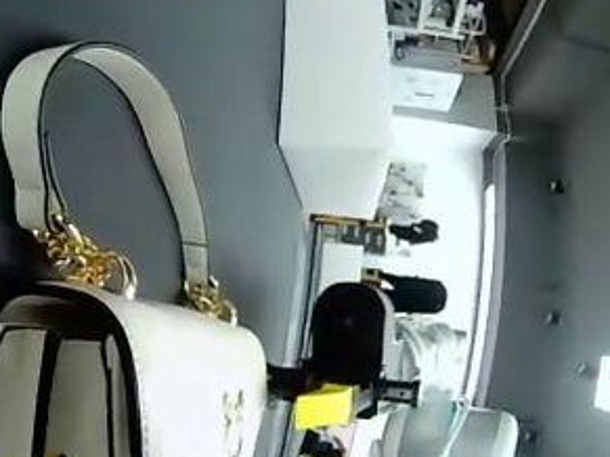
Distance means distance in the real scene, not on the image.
Question: What is the Euclidean distance between the spot at pixel (554, 401) and the spot at pixel (9, 296)? Tell me briefly.
Answer: Just about 5.01 m.

Question: What is the Euclidean distance between the spot at pixel (120, 235) and the spot at pixel (495, 346)? Tell me briefly.
Answer: Just about 5.47 m.

Question: What is the Euclidean distance between the spot at pixel (407, 258) and the spot at pixel (493, 380)? Tell me briefly.
Answer: Just about 1.80 m.

Question: Let me know the depth of the spot at pixel (120, 235). Tell me briefly.
Answer: 0.20 m.

Question: What distance is the spot at pixel (554, 401) from the camera at? Tell me briefly.
Answer: I'd estimate 3.92 m.

